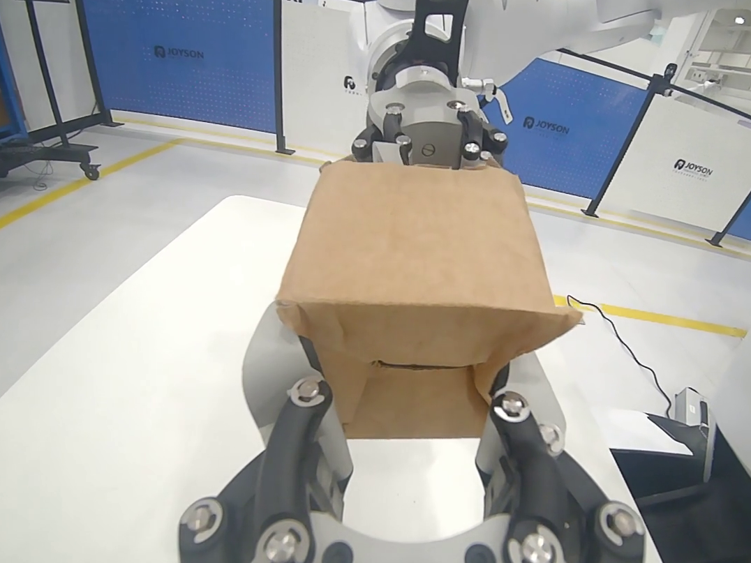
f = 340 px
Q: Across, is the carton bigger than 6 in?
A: No
